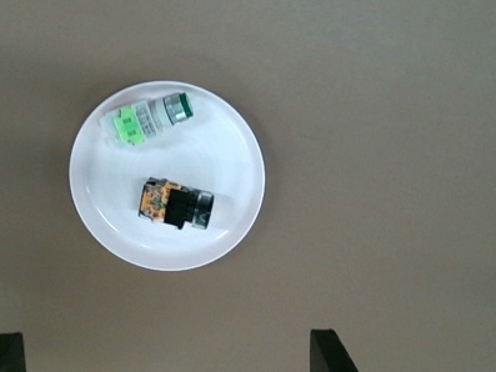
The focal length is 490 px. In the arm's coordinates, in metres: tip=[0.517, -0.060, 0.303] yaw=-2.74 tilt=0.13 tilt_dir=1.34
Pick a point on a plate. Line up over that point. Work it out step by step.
Plate: pixel (209, 152)
Spot straight below the gripper: (209, 156)
Error right in the picture ≈ 0.000 m
Error up in the picture ≈ 0.003 m
Picture right, in the arm's axes = (cos(yaw), sin(yaw)) = (cos(-2.74), sin(-2.74)) = (-0.920, -0.391)
Picture up, in the arm's axes = (-sin(yaw), cos(yaw)) = (0.391, -0.920)
Move = error right · picture right + error up · picture up = 0.000 · (-0.920, -0.391) + 0.003 · (0.391, -0.920) = (0.001, -0.003) m
New position = tip + move = (0.517, -0.060) + (0.001, -0.003) = (0.518, -0.063) m
Distance to move = √(0.001² + (-0.003)²) = 0.003 m
Lined up before moving (within 0.02 m)? 0.003 < 0.02, so yes
